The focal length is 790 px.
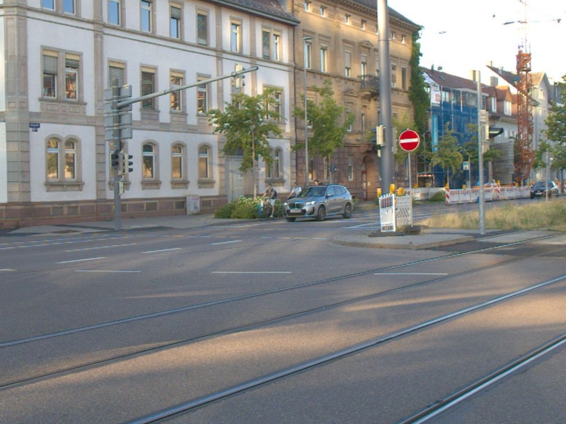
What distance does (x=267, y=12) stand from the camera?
164 ft

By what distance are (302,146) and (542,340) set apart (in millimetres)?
42814

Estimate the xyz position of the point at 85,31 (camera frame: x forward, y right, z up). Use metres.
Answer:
(37.16, -9.46, 8.28)

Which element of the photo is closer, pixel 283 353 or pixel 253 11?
pixel 283 353

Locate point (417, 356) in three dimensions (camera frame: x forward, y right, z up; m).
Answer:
(7.12, 1.18, -1.21)

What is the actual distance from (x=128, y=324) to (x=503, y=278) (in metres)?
6.16

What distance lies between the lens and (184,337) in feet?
26.3

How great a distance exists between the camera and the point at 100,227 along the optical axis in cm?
3496

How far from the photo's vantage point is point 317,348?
733 cm

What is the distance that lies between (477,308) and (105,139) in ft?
102

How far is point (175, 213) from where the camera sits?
4308cm

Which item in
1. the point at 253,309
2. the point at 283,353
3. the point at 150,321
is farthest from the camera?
the point at 253,309

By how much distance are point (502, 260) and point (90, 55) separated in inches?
1073

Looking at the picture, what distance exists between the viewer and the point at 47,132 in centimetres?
3531

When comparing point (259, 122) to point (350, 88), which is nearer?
point (259, 122)

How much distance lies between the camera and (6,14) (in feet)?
111

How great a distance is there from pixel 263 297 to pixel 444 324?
3.13 metres

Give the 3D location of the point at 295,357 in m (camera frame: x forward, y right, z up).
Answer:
(7.02, 0.10, -1.21)

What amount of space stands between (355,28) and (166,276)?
5079 cm

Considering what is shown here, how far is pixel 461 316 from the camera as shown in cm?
918

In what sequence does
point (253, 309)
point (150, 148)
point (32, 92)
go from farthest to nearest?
point (150, 148) > point (32, 92) > point (253, 309)

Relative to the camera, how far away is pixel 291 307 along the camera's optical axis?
32.5ft

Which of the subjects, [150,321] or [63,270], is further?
[63,270]
